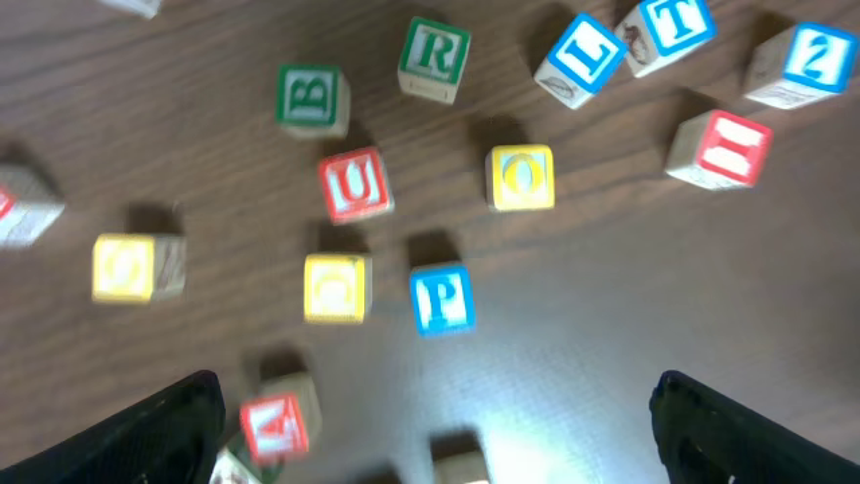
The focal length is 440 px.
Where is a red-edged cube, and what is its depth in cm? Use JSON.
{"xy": [354, 179], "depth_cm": 21.2}
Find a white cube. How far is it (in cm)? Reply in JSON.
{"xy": [798, 73], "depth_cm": 21.3}
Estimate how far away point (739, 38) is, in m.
0.24
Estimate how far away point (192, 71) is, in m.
0.24
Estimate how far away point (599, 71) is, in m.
0.21
